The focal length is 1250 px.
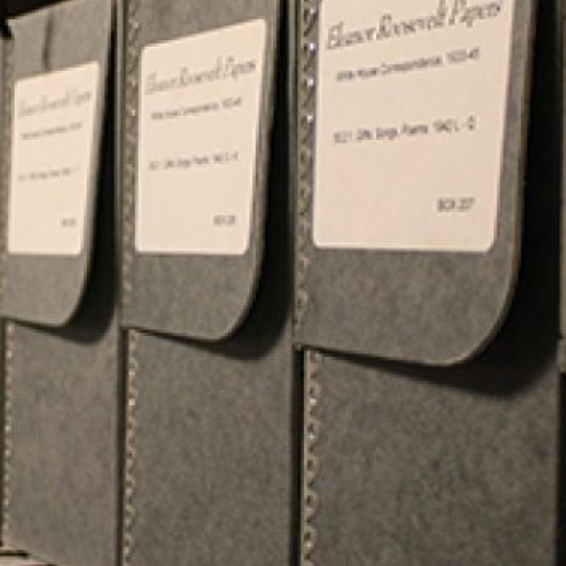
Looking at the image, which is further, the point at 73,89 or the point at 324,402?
the point at 73,89

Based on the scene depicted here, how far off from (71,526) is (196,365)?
20 centimetres

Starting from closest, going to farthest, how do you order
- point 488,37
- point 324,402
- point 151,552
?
1. point 488,37
2. point 324,402
3. point 151,552

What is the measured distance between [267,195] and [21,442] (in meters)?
0.34

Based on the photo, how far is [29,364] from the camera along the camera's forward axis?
0.87m

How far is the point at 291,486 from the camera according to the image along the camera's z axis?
0.64 m

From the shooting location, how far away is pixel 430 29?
0.56m

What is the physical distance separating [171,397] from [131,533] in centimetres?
10

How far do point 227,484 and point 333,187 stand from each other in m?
0.18

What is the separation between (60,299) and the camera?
815 mm

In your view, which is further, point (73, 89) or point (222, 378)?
point (73, 89)

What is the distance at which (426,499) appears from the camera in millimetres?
569

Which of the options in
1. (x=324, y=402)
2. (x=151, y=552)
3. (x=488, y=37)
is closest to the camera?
(x=488, y=37)

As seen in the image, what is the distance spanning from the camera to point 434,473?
565mm

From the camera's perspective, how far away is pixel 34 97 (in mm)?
856

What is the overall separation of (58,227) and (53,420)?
133 millimetres

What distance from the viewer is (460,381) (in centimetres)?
55

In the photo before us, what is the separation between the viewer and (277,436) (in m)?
0.65

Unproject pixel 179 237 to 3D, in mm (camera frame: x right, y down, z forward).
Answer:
(-59, -26, 710)

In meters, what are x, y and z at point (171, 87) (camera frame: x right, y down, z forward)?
(-0.06, -0.11, 0.72)

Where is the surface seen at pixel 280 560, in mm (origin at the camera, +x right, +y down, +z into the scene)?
(-2, 144, 652)

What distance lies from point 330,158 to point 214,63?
0.37 feet

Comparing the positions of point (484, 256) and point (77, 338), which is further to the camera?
point (77, 338)
